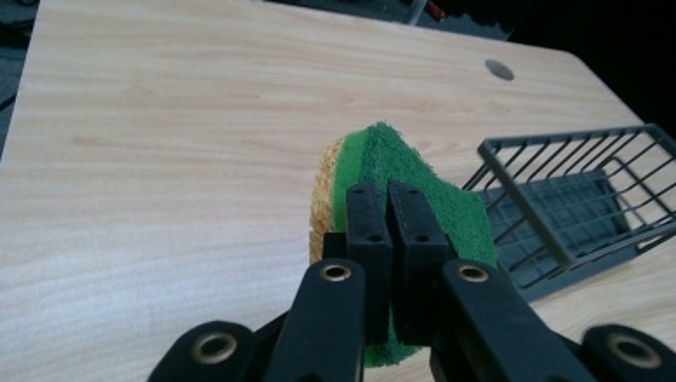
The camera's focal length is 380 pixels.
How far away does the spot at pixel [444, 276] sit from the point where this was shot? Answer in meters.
0.070 meters or so.

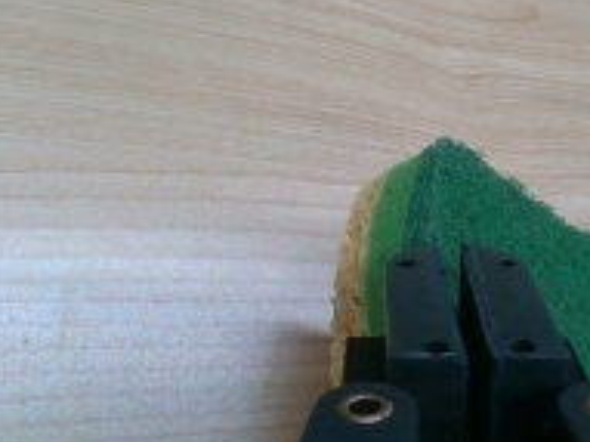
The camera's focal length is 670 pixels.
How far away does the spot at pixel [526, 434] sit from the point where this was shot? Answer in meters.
0.074 meters or so.

